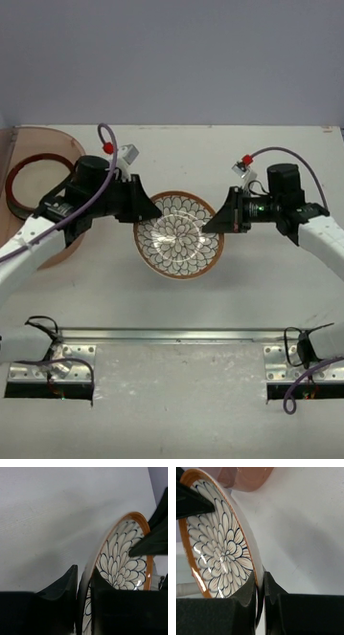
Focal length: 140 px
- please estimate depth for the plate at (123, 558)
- 8.7 inches.
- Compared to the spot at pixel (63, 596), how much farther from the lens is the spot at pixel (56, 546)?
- by 11.4 inches
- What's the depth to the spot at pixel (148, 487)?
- The depth is 23.9 inches.
